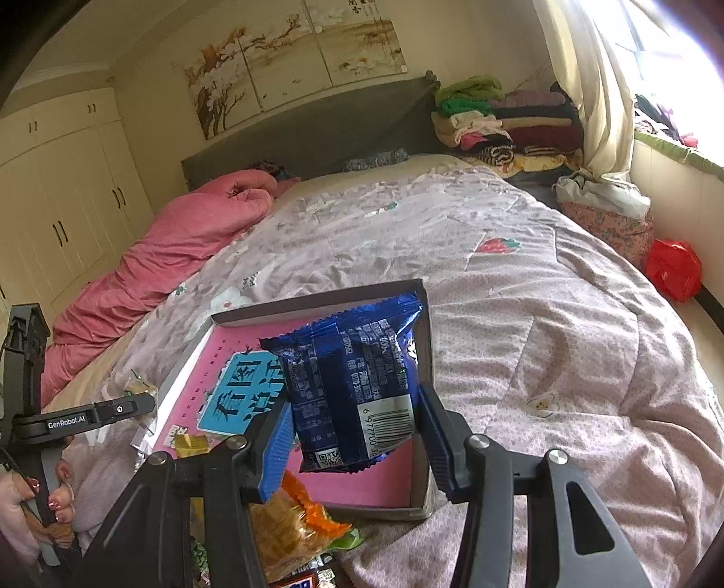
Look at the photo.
<question>From the camera's point of view, is the spot at pixel (378, 523) or the spot at pixel (456, 155) farther away?
A) the spot at pixel (378, 523)
B) the spot at pixel (456, 155)</question>
<answer>B</answer>
<question>Depth of the spot at pixel (436, 91) from the viewer?
A) 135.2 centimeters
B) 65.8 centimeters</question>
<answer>A</answer>
<question>How far is the spot at pixel (458, 452) from me, looking through this camera?
A) 3.7 centimeters
B) 7.2 centimeters</question>
<answer>B</answer>
<question>Camera distance of the spot at pixel (588, 286)?
A) 24.0 centimeters
B) 16.0 centimeters
C) 10.7 centimeters
D) 35.9 centimeters</question>
<answer>A</answer>
<question>Which has the larger distance to the camera, the spot at pixel (162, 197) or the spot at pixel (486, 291)?
A) the spot at pixel (486, 291)
B) the spot at pixel (162, 197)</question>
<answer>B</answer>
<question>Measure the straight-line distance from the spot at pixel (486, 291) to the spot at pixel (162, 197).
A) 516.3 centimeters
B) 305.6 centimeters</question>
<answer>B</answer>
